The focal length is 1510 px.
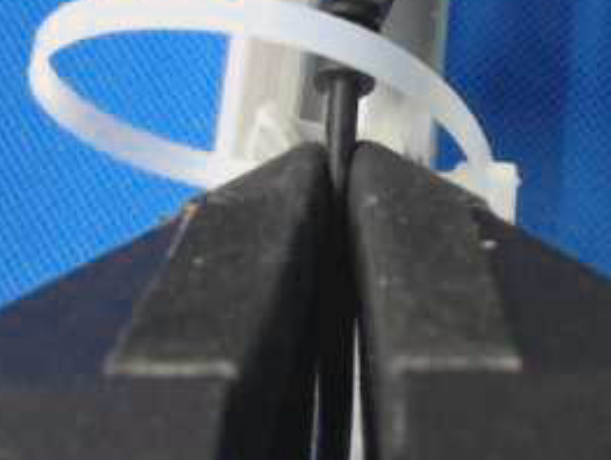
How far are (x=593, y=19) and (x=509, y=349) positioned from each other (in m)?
0.16

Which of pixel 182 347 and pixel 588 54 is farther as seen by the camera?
pixel 588 54

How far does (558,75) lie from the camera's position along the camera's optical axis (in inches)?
9.15

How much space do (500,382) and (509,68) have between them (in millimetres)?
157

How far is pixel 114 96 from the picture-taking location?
0.741ft

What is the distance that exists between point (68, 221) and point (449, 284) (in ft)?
0.41

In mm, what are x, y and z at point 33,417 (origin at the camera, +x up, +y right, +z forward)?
(-9, -14, 77)

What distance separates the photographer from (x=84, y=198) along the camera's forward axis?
0.723 ft

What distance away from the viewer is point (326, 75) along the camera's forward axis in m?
0.17

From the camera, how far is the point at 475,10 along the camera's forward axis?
236 mm

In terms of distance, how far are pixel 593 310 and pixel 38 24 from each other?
151 mm

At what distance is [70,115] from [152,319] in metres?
0.08

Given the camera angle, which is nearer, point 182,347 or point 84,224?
point 182,347

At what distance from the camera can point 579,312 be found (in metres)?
0.10

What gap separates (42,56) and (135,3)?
1.9 centimetres

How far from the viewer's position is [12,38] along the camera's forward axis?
22.9cm

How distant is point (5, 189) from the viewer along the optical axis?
22.0 cm

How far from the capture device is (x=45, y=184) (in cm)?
22.1

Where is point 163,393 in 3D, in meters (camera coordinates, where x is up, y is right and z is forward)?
(-0.008, -0.007, 0.078)

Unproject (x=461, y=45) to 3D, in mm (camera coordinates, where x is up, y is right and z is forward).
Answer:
(29, 24, 233)
